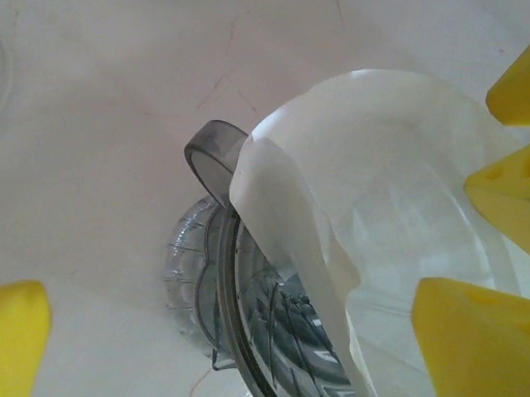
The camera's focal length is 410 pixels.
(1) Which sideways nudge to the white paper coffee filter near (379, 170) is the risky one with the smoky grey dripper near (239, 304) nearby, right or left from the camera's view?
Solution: Left
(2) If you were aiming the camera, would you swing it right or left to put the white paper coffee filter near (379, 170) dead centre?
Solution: Right
